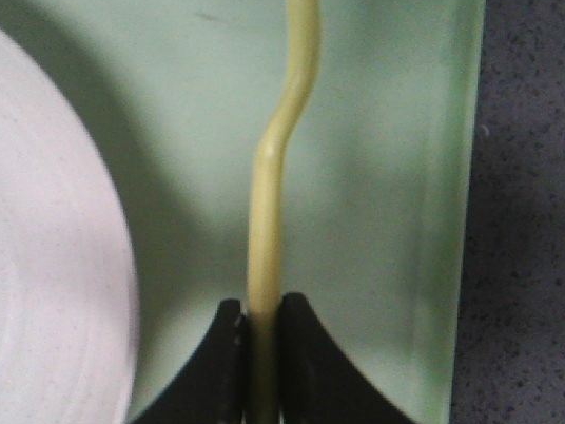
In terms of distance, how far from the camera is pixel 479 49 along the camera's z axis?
0.157m

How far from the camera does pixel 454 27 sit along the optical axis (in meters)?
0.163

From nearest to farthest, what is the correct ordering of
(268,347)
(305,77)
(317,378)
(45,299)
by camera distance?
1. (317,378)
2. (268,347)
3. (305,77)
4. (45,299)

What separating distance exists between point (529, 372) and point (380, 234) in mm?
68

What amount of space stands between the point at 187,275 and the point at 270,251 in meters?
0.062

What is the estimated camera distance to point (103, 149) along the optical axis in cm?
16.2

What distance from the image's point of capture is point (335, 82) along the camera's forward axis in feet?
0.541

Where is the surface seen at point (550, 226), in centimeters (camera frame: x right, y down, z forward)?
(8.8, 0.5, 17.6)

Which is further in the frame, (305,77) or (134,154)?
(134,154)

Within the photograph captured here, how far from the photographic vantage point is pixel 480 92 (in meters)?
0.172

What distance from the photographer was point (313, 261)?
0.550ft

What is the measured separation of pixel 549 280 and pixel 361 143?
0.253 feet

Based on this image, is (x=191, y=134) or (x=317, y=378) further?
(x=191, y=134)

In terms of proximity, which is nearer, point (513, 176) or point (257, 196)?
point (257, 196)

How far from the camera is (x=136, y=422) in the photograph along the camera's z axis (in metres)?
0.070

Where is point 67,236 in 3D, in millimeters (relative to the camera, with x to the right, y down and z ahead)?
(-64, 7, 154)

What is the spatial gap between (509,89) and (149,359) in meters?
0.146

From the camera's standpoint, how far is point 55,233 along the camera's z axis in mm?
156

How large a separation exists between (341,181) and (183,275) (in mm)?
59

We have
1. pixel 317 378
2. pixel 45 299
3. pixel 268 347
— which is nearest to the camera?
pixel 317 378

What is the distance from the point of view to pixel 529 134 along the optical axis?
17.4cm

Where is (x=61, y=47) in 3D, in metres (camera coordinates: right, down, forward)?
(-0.069, -0.051, 0.159)

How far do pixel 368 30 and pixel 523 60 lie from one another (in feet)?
0.172
